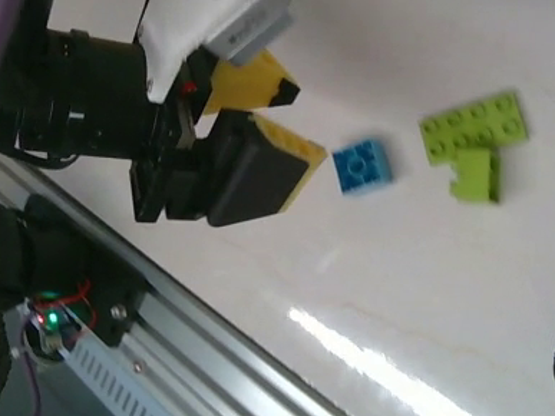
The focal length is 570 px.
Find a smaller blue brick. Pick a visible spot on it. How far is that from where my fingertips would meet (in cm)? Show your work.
Where the fingertips would meet: at (282, 336), depth: about 9.4 cm
Smaller blue brick: at (360, 164), depth: about 39.7 cm
Forward = object depth - fingertip depth = 39.7 - 9.4 = 30.3 cm
Right of the fingertips: about 6.0 cm
Down from the fingertips: about -1.3 cm
Straight-line distance = sqrt(forward^2 + right^2 + down^2) = sqrt(30.3^2 + 6.0^2 + (-1.3)^2) = 30.9 cm
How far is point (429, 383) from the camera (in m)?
0.36
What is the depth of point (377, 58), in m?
0.42
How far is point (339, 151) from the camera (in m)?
0.40
